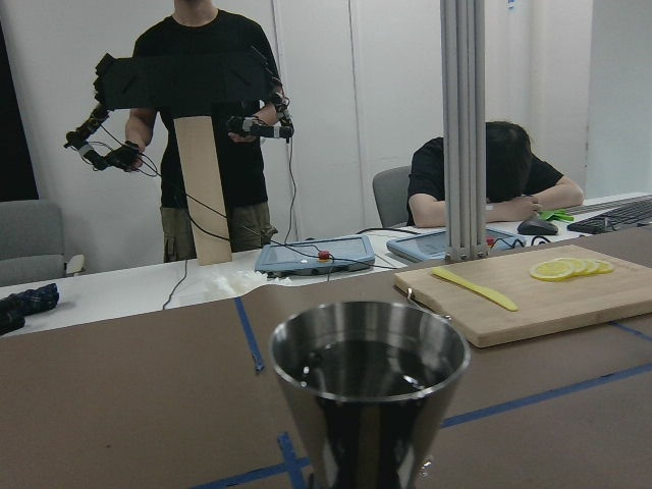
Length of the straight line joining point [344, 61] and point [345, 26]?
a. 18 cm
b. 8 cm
a. 18 cm
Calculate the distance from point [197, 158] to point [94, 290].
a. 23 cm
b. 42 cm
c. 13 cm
b. 42 cm
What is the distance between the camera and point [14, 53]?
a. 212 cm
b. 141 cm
a. 212 cm
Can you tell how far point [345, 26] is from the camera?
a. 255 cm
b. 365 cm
a. 255 cm
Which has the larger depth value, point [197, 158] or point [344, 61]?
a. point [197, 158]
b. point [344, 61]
b. point [344, 61]
